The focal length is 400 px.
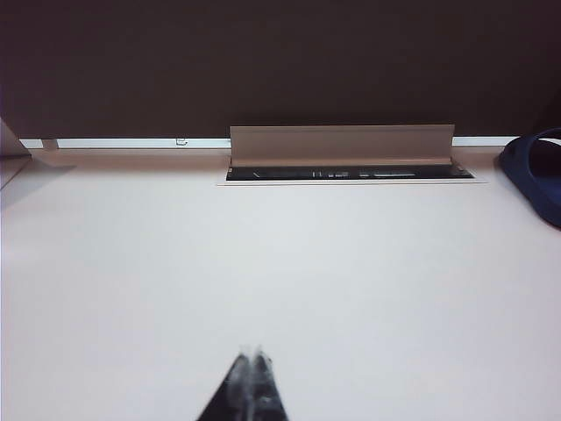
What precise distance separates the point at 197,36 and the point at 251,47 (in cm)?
8.0

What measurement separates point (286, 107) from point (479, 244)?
371 millimetres

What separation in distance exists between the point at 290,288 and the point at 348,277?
0.193ft

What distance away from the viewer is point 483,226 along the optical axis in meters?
0.47

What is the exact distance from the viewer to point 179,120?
0.67 m

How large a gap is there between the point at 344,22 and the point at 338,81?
0.282 ft

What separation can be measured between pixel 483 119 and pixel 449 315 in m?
0.47

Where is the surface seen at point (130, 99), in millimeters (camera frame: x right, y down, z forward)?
(-251, -178, 648)

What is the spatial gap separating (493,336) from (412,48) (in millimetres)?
457

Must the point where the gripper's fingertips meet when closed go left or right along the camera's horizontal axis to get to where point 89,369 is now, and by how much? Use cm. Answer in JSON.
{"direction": "left", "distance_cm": 13.1}

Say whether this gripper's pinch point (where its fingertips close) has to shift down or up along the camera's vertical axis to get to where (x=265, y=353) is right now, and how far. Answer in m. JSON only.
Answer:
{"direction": "down", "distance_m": 0.071}

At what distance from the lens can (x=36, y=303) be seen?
13.72 inches

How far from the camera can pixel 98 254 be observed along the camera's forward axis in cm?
41.6

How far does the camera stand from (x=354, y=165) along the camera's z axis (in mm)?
647

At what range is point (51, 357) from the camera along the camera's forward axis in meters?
0.30

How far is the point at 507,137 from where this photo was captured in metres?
0.71

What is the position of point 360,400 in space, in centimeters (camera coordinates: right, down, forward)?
(5.0, 12.7, 26.7)

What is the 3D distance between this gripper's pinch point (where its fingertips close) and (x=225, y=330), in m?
0.24

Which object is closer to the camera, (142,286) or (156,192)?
(142,286)

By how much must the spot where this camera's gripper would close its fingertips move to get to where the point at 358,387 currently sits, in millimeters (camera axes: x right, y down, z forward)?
(60, 85, 180)

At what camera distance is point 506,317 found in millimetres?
338

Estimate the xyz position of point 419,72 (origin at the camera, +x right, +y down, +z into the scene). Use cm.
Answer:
(21.3, -21.7, 63.6)

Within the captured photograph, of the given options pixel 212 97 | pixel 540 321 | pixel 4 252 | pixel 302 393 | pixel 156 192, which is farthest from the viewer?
pixel 212 97

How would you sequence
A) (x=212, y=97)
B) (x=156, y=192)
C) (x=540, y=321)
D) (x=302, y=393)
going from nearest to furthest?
(x=302, y=393), (x=540, y=321), (x=156, y=192), (x=212, y=97)

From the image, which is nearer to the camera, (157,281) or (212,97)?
(157,281)

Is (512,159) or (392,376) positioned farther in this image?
(512,159)

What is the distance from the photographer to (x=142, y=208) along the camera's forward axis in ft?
1.66
